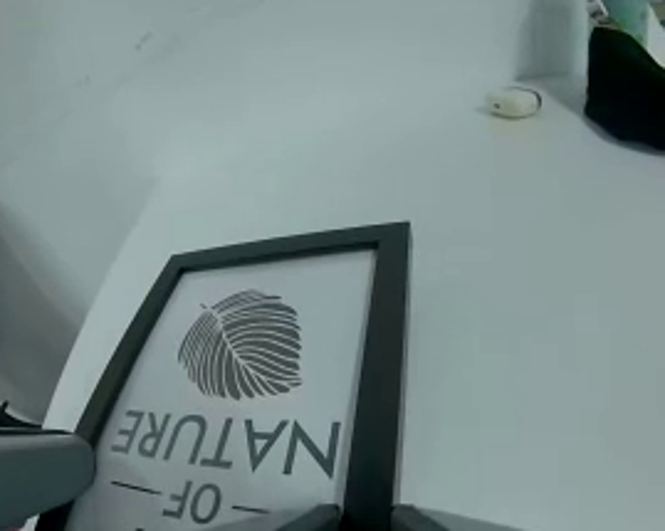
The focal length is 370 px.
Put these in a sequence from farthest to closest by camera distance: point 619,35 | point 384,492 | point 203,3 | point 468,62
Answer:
point 468,62 > point 203,3 > point 619,35 > point 384,492

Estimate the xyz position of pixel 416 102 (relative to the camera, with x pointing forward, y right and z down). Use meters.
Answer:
(0.472, 0.107, -0.217)

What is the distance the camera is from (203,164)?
0.504 m

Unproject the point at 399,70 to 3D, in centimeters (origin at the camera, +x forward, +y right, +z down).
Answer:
(46.7, 8.4, -25.9)

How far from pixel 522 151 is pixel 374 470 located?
1.006ft

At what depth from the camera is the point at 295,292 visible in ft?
0.549

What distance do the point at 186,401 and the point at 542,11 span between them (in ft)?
1.972

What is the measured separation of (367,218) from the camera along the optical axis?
282mm

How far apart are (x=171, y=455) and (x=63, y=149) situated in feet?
1.693

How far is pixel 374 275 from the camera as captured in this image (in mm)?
158

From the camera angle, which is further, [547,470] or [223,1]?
[223,1]

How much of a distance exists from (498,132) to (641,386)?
29.4 cm

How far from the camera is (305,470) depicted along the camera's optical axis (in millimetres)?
117

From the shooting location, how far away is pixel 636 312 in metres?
0.155

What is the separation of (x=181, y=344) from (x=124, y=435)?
0.049 m

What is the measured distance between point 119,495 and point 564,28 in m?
0.673

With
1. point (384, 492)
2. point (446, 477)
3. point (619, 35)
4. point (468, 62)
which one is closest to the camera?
point (384, 492)

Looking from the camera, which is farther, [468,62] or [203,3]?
[468,62]

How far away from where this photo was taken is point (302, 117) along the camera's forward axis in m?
0.493

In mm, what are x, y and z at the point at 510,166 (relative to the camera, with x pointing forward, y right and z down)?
(292, 147, -86)

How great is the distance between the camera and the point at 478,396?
0.487 feet

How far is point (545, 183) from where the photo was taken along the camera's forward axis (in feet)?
0.857

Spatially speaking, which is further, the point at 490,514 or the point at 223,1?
the point at 223,1
